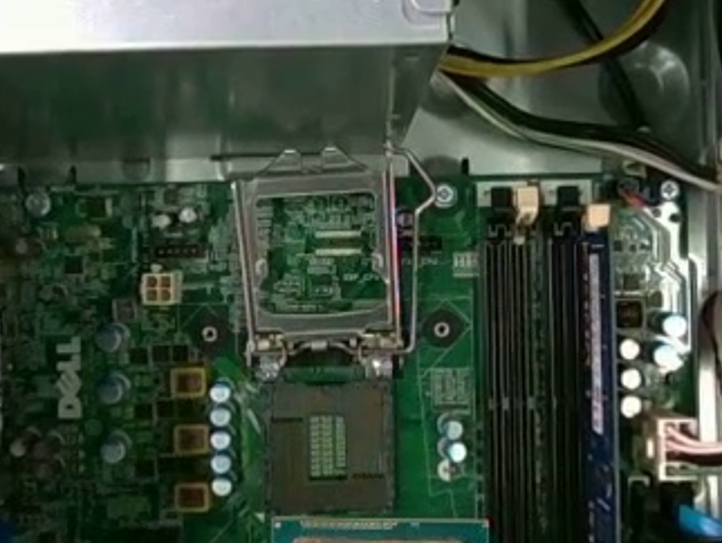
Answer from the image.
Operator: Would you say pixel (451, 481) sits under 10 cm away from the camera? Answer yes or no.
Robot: No.
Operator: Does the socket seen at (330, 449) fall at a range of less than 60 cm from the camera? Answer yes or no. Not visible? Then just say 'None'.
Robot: Yes.
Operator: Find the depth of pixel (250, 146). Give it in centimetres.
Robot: Approximately 27.2 cm.
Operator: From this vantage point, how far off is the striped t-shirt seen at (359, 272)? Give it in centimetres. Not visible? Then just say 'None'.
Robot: None
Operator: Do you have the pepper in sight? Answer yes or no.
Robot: No.
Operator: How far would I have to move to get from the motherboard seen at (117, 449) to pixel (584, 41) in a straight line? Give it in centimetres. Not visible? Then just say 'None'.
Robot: Approximately 20.3 cm.
